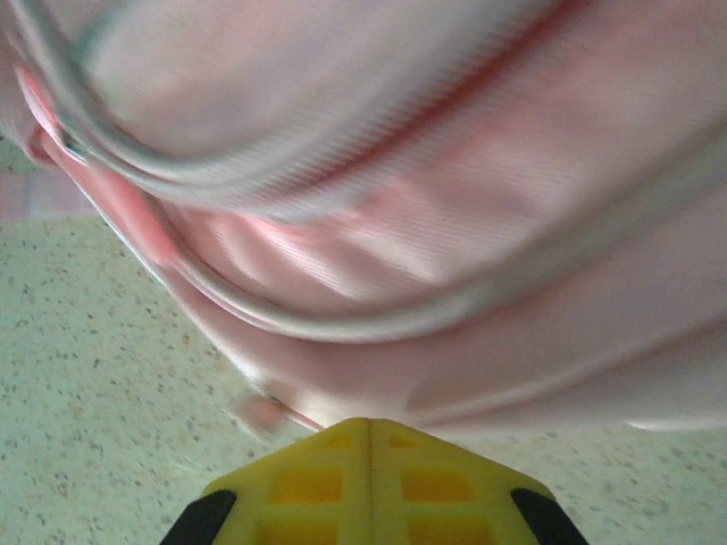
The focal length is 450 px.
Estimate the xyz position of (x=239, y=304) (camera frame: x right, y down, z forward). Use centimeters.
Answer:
(-4.0, 0.9, 14.1)

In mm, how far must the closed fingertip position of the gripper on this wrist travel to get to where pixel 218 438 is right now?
120

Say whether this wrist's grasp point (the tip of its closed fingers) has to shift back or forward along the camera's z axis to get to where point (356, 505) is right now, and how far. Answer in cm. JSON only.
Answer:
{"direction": "back", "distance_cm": 3.4}

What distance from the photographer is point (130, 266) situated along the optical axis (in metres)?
0.205

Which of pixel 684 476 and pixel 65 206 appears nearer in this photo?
pixel 684 476

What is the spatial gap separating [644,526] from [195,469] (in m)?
0.175

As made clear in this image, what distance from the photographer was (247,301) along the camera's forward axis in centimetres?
14.0

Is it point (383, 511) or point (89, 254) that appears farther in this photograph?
point (89, 254)

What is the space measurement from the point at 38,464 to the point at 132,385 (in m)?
0.061

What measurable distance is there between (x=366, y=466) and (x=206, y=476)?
14.8cm

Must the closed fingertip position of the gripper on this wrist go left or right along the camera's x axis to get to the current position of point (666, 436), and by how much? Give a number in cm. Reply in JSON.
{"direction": "right", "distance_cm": 10.6}

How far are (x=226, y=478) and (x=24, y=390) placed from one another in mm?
202

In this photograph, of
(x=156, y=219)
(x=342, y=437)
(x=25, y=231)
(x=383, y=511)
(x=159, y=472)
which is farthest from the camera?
(x=25, y=231)

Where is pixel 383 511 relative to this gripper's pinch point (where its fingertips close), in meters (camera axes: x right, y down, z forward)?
(0.001, -0.004, -0.035)

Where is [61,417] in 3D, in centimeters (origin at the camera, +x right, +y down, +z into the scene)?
(-14.1, 6.5, 20.4)

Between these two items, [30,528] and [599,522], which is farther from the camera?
[30,528]

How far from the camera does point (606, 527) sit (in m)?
0.158

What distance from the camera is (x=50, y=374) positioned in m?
0.207

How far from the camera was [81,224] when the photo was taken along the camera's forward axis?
0.212 meters

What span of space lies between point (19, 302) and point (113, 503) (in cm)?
10.7

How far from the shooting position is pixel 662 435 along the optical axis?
0.517 feet

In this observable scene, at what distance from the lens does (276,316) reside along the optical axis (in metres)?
0.136

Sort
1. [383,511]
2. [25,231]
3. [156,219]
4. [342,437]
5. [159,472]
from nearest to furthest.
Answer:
[383,511] → [342,437] → [156,219] → [159,472] → [25,231]

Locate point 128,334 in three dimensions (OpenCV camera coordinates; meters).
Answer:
(-0.108, 0.026, 0.202)

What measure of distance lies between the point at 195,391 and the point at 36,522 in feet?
0.324

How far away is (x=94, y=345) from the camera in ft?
0.671

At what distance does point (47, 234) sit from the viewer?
0.215 metres
